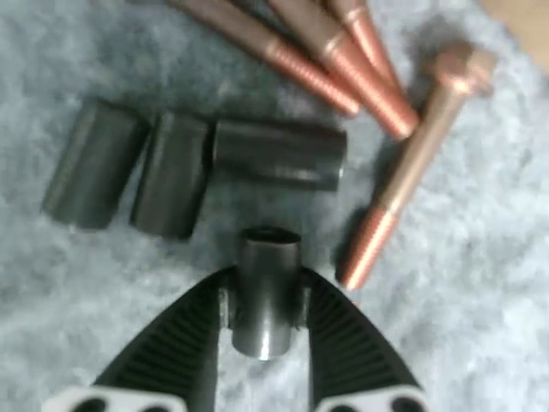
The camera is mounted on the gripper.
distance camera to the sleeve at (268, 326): 10cm
